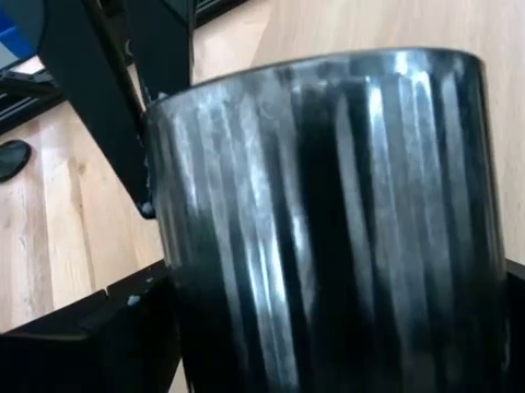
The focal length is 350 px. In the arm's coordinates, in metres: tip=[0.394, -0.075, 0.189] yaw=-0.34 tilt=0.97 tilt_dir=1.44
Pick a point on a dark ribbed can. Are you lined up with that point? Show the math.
Dark ribbed can: pixel (324, 197)
Going straight down, the gripper lands at: (326, 259)
Gap right in the image: about 0.010 m
Gap up in the image: about -0.010 m, after correcting for the viewing angle (in raw pixels, the point is above the landing spot)
Image right, in the arm's axes = (cos(yaw), sin(yaw)) = (cos(-0.34), sin(-0.34)) = (0.943, -0.333)
Image up, in the arm's axes = (-sin(yaw), cos(yaw)) = (0.333, 0.943)
Move = gap right * image right + gap up * image up = 0.010 * (0.943, -0.333) + (-0.010) * (0.333, 0.943) = (0.006, -0.013) m
Goal = tip + move = (0.394, -0.075) + (0.006, -0.013) = (0.400, -0.088) m
Length of the move = sqrt(0.006^2 + (-0.013)^2) = 0.014 m
Lined up (within 0.02 m)? 0.014 < 0.02, so yes
